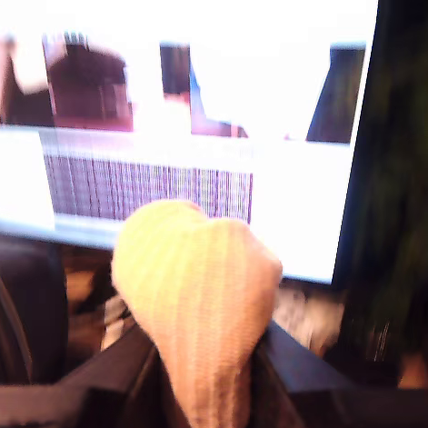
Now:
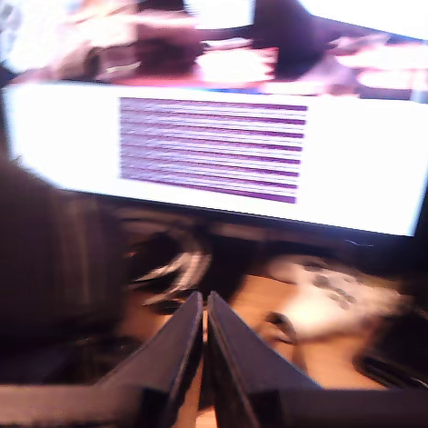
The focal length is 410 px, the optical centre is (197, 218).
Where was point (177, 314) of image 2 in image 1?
on the gripper
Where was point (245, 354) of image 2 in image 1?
on the gripper
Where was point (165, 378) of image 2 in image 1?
on the gripper
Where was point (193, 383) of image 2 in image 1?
on the gripper
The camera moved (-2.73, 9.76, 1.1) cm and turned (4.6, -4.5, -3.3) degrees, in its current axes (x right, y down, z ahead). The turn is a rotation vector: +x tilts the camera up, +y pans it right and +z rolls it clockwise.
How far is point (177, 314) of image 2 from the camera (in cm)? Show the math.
Match in image 1: it moves with the camera, so can't triangulate
Estimated depth ≈ 11.1 cm
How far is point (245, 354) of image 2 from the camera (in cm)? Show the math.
Match in image 1: it moves with the camera, so can't triangulate
Estimated depth ≈ 9.0 cm
